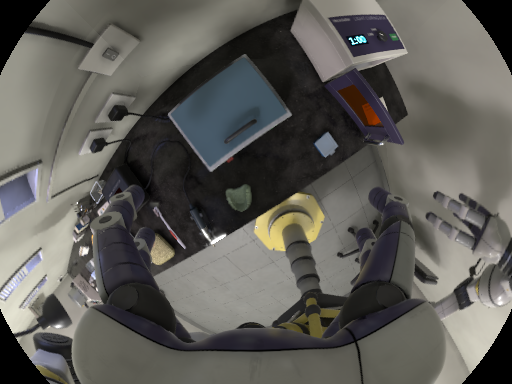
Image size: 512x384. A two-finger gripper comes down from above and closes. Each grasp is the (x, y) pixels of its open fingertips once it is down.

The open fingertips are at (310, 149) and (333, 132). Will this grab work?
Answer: Yes

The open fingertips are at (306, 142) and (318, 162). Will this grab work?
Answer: No

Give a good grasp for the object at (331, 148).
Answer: [[316, 134], [331, 153]]

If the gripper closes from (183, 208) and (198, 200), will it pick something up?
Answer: No

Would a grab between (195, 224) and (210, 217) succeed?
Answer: Yes

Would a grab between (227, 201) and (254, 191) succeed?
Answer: Yes

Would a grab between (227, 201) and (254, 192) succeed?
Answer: Yes

